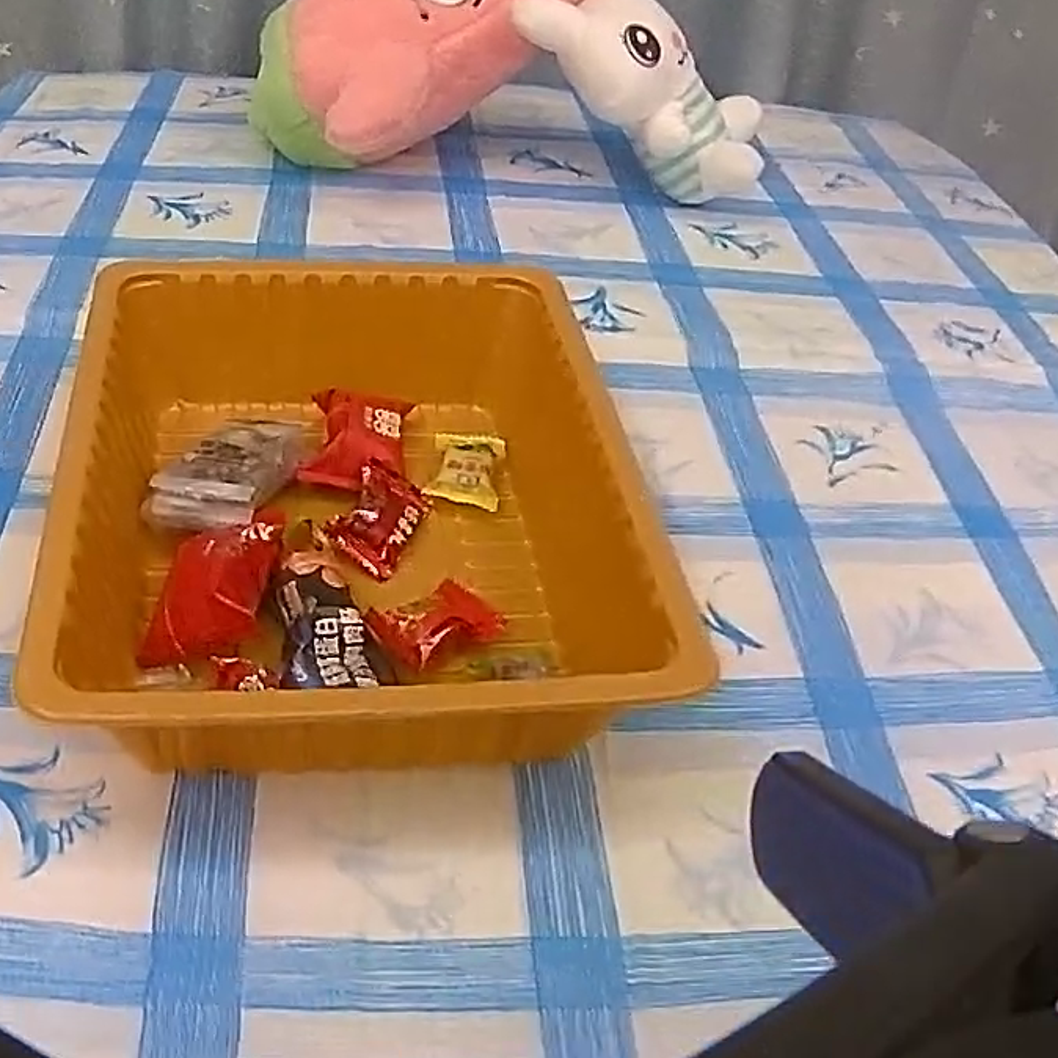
The white bunny plush @ x=655, y=90 lies at a distance from the pink plush @ x=404, y=66 of about 16 cm.
Edge to edge, the orange tray spans 22 cm.
From the viewpoint of this photo, the pink plush @ x=404, y=66 is 71 cm away.
Between the orange tray and the white bunny plush @ x=655, y=90, the nearer to the camera turns out to be the orange tray.
